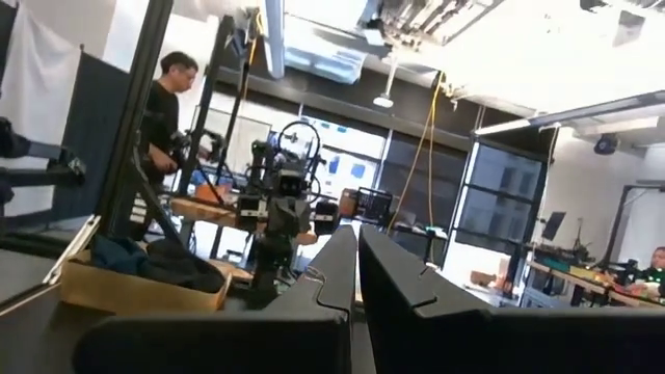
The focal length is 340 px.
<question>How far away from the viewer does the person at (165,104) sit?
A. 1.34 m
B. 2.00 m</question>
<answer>B</answer>
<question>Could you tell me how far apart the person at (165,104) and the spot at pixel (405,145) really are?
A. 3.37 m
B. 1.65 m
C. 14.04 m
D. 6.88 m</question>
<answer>A</answer>
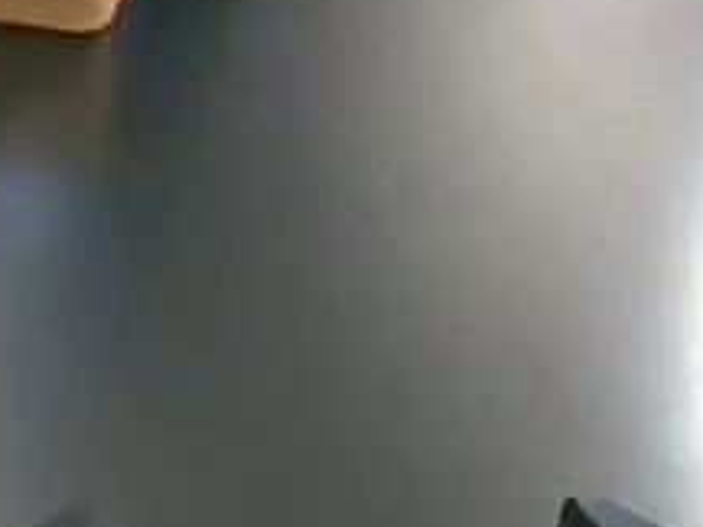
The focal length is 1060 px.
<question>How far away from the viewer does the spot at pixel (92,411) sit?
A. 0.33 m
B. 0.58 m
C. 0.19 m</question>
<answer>A</answer>
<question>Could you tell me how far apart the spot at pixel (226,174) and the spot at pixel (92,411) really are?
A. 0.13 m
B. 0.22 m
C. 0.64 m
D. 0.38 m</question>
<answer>A</answer>
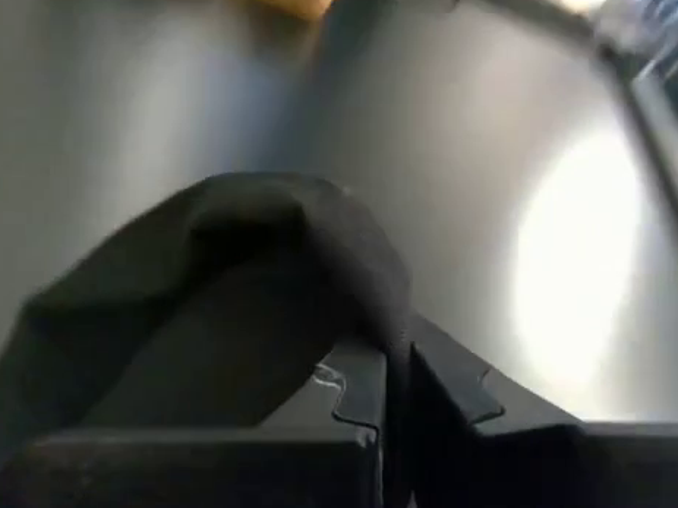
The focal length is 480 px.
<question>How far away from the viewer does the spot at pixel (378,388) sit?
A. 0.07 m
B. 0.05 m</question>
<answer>A</answer>
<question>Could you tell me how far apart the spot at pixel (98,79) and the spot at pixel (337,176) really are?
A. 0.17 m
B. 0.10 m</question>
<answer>A</answer>
